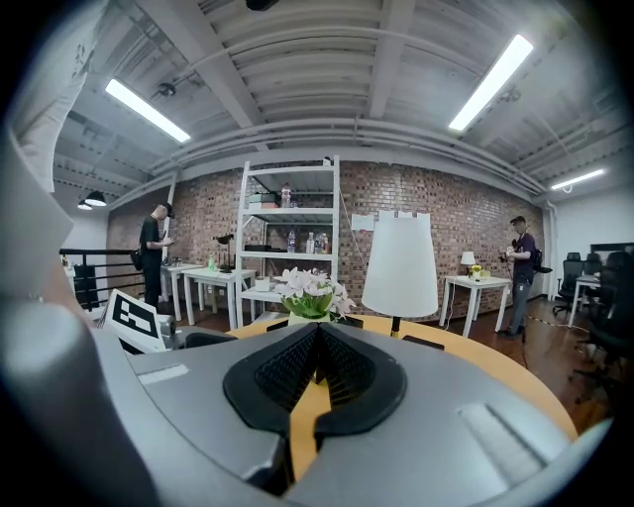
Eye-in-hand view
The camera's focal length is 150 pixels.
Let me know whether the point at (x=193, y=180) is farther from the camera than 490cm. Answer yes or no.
No
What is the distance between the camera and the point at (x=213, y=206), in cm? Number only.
209.4
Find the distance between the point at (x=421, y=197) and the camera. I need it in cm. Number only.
181.5
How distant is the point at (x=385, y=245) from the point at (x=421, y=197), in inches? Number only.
85.4
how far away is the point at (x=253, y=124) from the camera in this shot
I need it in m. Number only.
1.477
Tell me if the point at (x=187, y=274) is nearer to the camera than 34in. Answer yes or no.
No
